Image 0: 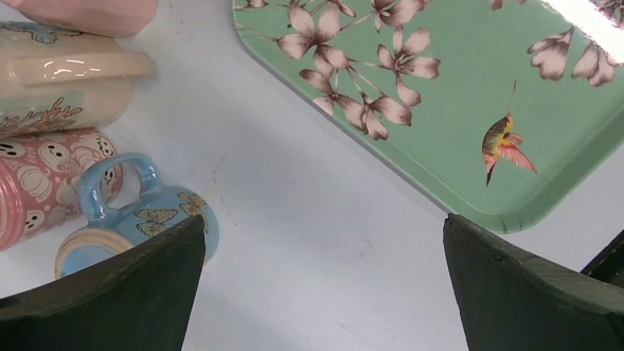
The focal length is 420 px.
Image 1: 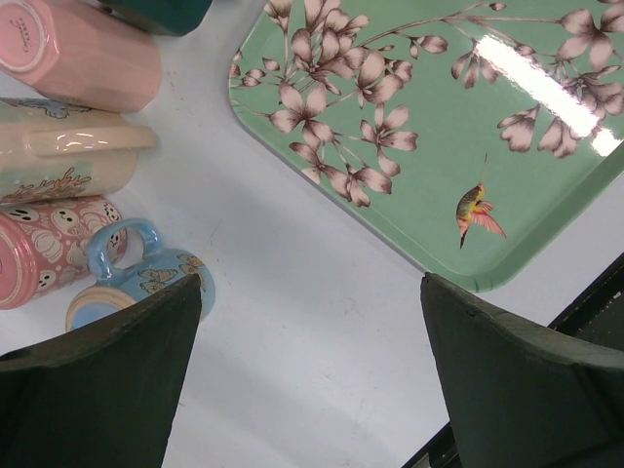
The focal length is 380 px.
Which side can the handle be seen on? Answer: left
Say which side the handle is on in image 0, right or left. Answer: left
